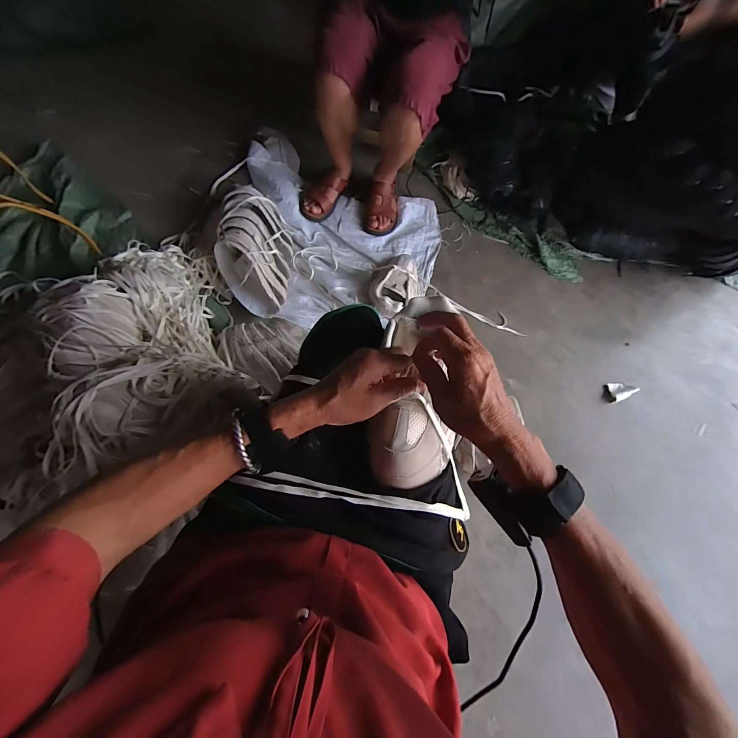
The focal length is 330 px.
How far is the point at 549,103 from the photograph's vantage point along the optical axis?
1799mm

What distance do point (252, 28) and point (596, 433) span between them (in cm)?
281.9

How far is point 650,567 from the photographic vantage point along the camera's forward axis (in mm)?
1073

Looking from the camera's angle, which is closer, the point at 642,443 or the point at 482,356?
the point at 482,356

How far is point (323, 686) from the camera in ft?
0.715

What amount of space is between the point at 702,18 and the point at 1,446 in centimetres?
271.2

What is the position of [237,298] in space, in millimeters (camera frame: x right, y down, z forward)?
(-449, -241, 1130)

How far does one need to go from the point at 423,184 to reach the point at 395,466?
55.77 inches

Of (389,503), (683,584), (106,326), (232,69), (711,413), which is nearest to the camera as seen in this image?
(389,503)

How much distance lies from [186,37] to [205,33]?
127 mm

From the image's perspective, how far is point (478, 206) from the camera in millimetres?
1435

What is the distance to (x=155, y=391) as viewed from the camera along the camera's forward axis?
60.0 cm

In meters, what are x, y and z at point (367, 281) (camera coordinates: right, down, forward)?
(-0.004, -0.312, 1.176)

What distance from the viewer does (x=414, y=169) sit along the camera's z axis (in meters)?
1.454

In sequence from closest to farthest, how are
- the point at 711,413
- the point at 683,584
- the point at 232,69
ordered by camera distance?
the point at 683,584 → the point at 711,413 → the point at 232,69

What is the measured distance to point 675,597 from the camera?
3.414 ft

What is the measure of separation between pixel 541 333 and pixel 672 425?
56.0 centimetres

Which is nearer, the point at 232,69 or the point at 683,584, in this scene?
the point at 683,584

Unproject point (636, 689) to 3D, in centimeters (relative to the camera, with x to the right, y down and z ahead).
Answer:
(17.9, 21.5, 22.2)

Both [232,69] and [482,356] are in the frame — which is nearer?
[482,356]

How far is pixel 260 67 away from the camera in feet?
6.535

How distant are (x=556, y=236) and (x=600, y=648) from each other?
1500 millimetres

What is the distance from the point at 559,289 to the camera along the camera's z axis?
4.424 ft
